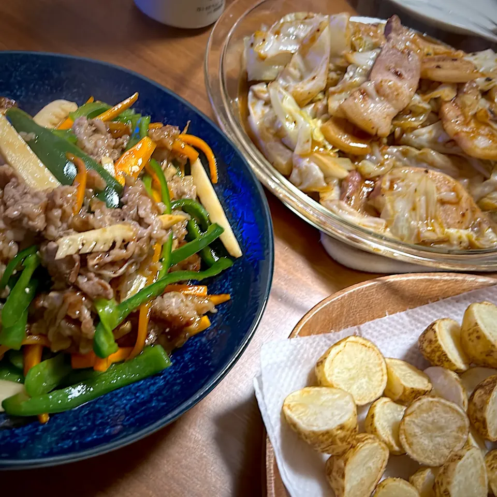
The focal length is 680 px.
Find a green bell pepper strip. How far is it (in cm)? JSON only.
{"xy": [143, 297], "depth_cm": 33.5}
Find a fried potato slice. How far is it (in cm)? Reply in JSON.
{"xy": [354, 369], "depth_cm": 35.2}
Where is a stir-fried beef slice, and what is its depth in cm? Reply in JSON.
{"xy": [385, 85], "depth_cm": 46.6}
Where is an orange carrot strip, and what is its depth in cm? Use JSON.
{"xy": [145, 309], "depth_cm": 34.4}
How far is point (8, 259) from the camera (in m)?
0.320
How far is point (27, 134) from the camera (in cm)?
35.3
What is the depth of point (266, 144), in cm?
45.8
